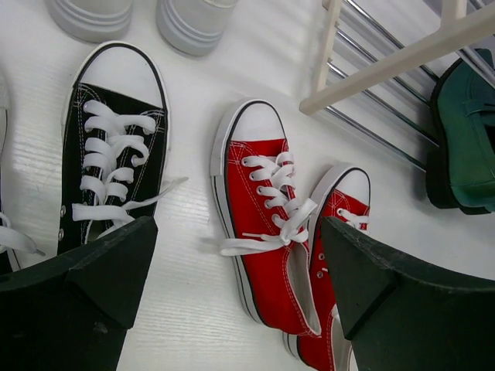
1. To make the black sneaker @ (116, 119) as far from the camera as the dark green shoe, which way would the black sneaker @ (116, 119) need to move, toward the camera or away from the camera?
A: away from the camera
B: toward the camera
A
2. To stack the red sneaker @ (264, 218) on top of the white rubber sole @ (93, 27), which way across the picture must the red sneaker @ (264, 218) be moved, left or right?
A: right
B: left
B
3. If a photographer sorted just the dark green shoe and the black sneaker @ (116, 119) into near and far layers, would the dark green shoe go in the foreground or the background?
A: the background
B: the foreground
A
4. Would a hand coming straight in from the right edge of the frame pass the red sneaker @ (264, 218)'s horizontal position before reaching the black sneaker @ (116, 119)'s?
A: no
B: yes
B
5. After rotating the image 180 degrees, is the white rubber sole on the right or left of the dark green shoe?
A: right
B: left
A
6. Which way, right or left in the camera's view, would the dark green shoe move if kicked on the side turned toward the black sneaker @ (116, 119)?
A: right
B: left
A
